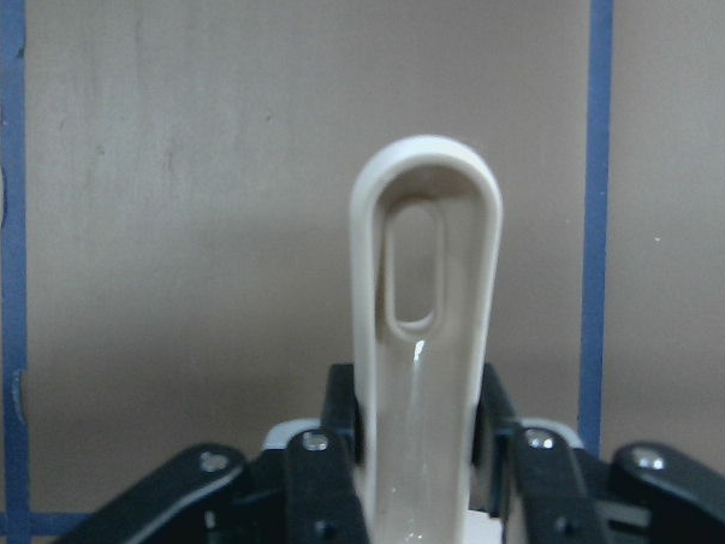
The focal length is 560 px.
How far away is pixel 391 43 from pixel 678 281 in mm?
154

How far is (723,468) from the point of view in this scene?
23.6 centimetres

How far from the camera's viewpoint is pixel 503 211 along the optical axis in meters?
0.227

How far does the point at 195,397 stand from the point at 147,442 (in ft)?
0.087

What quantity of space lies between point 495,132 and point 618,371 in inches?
4.39

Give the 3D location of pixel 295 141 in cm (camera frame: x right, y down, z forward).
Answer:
(-2.7, -5.2, 22.3)

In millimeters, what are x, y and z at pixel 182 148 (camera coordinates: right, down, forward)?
(-71, -49, 221)

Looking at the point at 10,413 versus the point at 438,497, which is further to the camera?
the point at 10,413

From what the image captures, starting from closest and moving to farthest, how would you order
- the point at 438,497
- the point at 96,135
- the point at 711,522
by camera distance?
the point at 711,522, the point at 438,497, the point at 96,135

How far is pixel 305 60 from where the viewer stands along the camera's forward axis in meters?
0.222

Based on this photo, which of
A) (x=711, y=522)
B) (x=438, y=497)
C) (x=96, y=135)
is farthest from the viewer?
(x=96, y=135)

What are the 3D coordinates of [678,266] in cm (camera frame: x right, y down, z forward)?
(13.2, -0.2, 23.0)

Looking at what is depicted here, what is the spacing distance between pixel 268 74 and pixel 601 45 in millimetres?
137

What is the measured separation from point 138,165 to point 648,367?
0.224 metres

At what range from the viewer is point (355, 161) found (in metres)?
0.224

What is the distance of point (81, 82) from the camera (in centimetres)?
21.9

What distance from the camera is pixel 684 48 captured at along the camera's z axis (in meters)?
0.228

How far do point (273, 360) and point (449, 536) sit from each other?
9.8 cm

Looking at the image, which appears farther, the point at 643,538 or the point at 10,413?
the point at 10,413

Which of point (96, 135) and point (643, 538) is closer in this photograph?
point (643, 538)

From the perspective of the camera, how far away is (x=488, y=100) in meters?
0.225

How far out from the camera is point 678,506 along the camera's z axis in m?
0.094

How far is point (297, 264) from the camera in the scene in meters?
0.225
